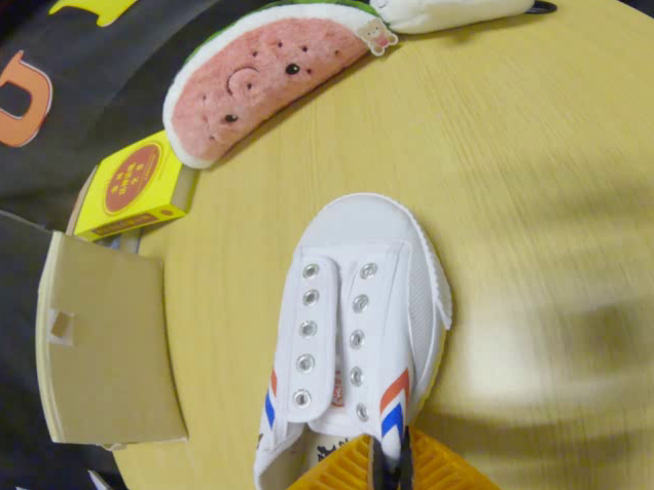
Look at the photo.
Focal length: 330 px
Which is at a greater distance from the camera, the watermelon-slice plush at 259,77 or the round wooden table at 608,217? watermelon-slice plush
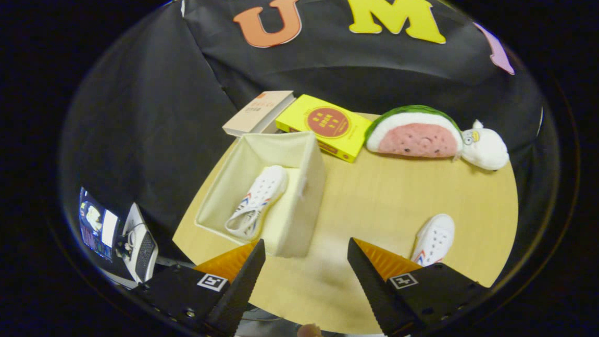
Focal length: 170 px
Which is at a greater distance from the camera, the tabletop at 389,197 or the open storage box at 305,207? tabletop
